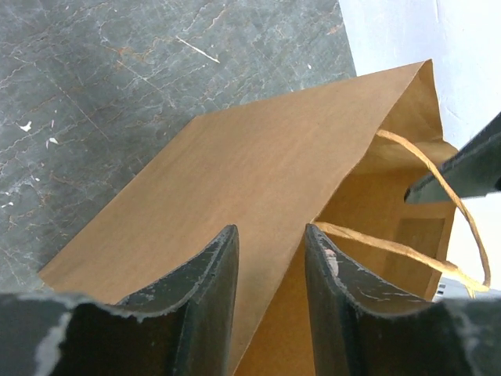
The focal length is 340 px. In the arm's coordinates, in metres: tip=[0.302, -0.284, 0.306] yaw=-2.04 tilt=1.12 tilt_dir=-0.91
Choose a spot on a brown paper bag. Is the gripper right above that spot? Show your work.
Brown paper bag: at (277, 162)
Going straight down, the gripper lands at: (108, 221)
Offset right in the image ≈ 0.054 m
Offset up in the image ≈ 0.042 m
Image right, in the arm's axes = (cos(yaw), sin(yaw)) = (cos(-2.04), sin(-2.04)) = (-0.452, -0.892)
Image up, in the arm's axes = (-sin(yaw), cos(yaw)) = (0.892, -0.452)
Move = offset right × image right + offset up × image up = 0.054 × (-0.452, -0.892) + 0.042 × (0.892, -0.452) = (0.013, -0.067) m
Target = tip + move = (0.302, -0.284) + (0.013, -0.067) = (0.315, -0.351) m
Length of the move = √(0.013² + (-0.067)²) = 0.068 m
Lined up (within 0.02 m)? 0.068 ≥ 0.02, so no
